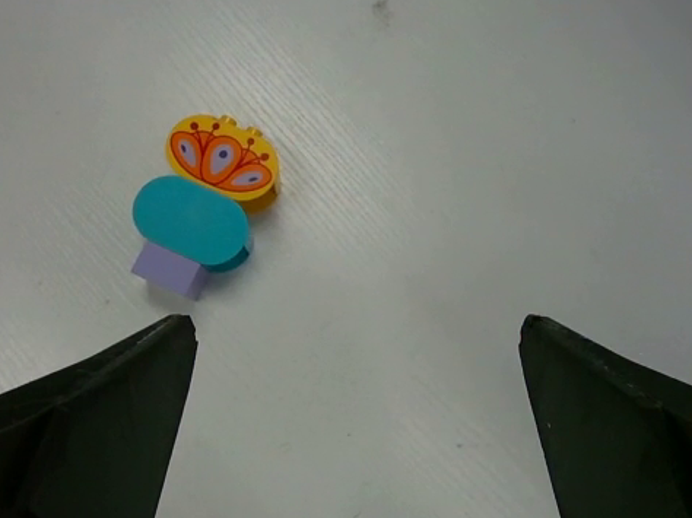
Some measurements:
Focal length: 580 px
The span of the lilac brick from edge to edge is 1.9 cm.
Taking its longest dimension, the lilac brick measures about 3.5 cm.
